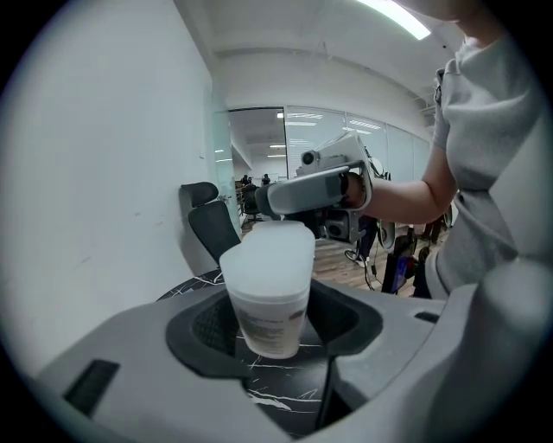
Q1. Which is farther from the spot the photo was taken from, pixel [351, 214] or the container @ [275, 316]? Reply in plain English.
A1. The more distant is pixel [351, 214].

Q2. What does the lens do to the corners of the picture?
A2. Darkens them to black, fisheye style

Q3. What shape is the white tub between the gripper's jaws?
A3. Round, tapering toward the bottom

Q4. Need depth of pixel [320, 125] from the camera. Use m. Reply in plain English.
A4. Approximately 1.930 metres.

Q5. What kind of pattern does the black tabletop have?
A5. White marble-like veins

